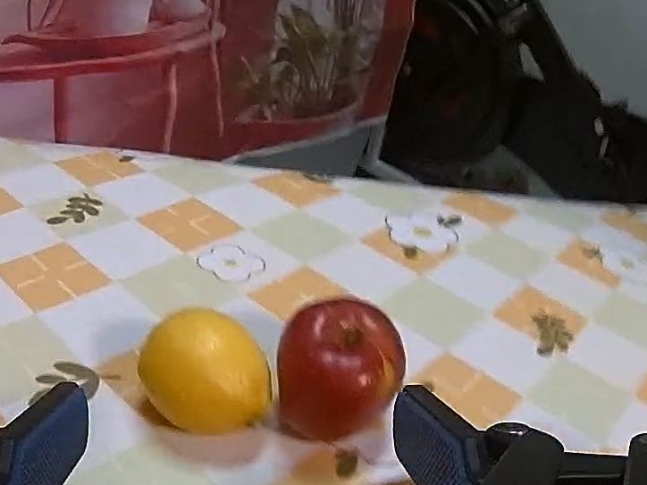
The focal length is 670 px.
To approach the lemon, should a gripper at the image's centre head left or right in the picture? left
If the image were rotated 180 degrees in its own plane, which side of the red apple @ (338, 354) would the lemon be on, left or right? right
